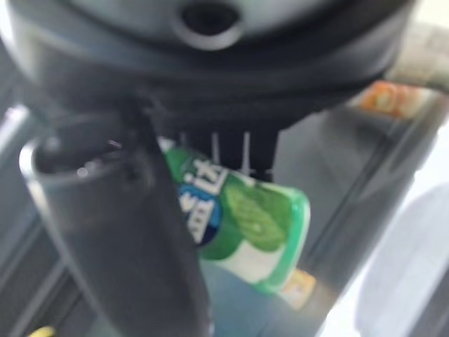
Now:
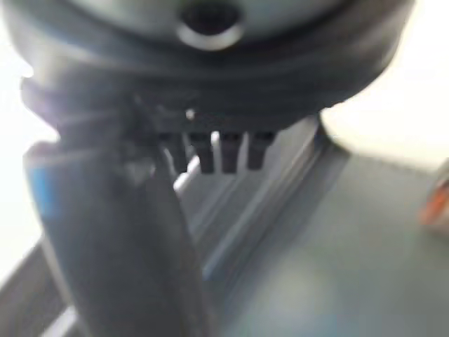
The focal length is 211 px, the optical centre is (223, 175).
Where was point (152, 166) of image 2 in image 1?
moved
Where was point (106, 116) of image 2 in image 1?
moved
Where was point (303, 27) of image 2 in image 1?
on the gripper
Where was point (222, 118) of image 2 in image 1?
on the gripper
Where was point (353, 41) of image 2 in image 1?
on the gripper
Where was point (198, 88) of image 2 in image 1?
on the gripper
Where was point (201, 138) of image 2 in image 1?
on the gripper
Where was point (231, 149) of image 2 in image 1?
on the gripper
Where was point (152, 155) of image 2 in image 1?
on the gripper
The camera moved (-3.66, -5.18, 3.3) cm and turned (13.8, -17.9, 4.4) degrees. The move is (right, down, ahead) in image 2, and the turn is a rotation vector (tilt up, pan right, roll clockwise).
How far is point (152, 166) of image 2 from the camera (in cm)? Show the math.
Match in image 1: it moved, so can't triangulate
Depth by eye ≈ 6.0 cm
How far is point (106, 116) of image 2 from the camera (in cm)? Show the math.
Match in image 1: it moved, so can't triangulate
Depth by eye ≈ 5.3 cm
